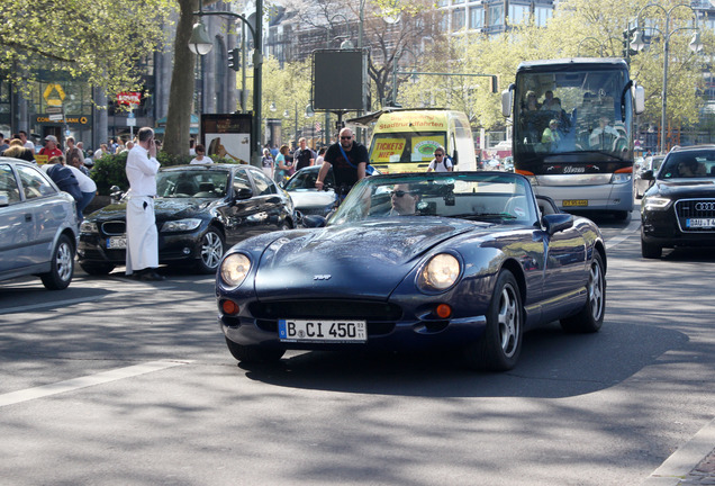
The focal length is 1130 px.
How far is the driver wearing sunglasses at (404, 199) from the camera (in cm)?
791.4
